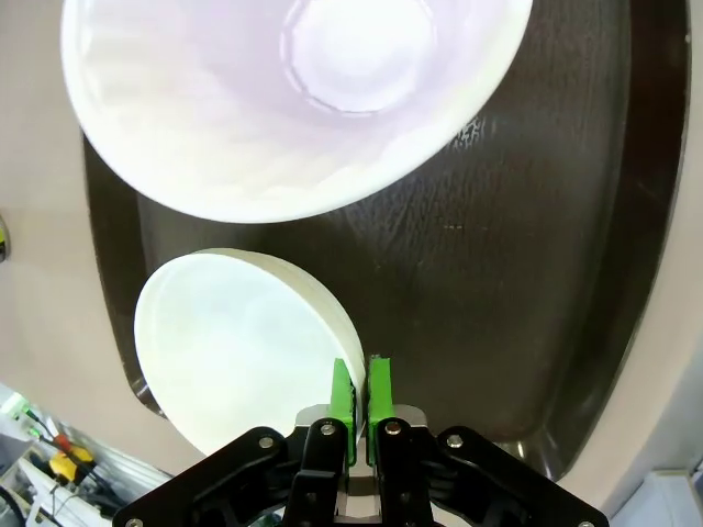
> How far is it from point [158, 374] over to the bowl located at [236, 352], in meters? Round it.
~0.04 m
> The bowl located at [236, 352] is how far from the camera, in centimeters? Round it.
~19 cm
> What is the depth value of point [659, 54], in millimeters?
~115 mm
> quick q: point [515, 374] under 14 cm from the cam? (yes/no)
no
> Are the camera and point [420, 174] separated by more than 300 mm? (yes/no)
no
